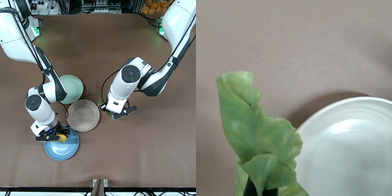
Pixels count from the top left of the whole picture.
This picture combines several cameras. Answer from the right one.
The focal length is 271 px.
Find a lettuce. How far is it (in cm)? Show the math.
Location: (258, 142)
Opposite edges: (235, 153), (300, 137)
Size in the image = √((300 − 235)² + (153 − 137)²) = 67 px
Real size ≈ 3.3 cm
Distance = focal length × real size ÷ size in the image = 271 × 3.3 ÷ 67 = 13.3 cm
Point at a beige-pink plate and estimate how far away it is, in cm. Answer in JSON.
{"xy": [369, 169], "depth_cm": 31.5}
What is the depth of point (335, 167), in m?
0.305
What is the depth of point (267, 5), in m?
0.271
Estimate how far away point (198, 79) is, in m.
0.268
